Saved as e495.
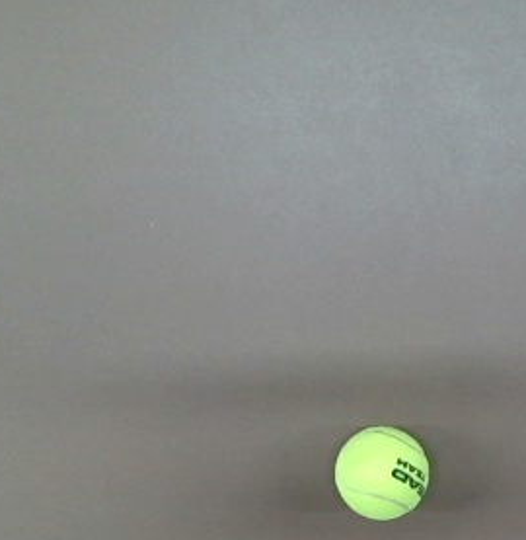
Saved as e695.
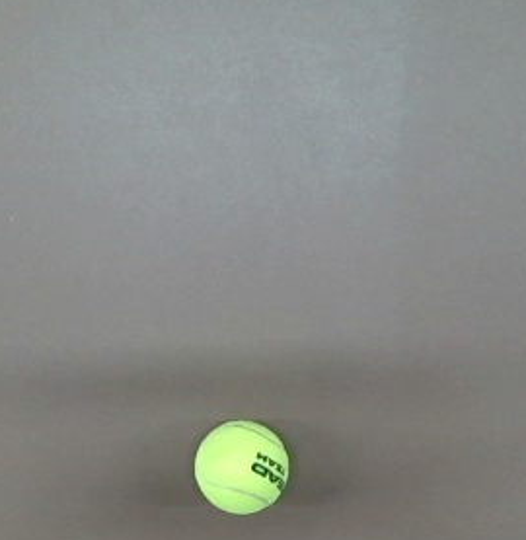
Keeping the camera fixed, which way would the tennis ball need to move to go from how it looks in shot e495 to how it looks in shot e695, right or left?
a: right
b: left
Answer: b: left
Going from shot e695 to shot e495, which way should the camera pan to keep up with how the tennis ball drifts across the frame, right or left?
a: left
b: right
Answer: b: right
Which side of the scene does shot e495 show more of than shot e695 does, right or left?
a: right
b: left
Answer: b: left
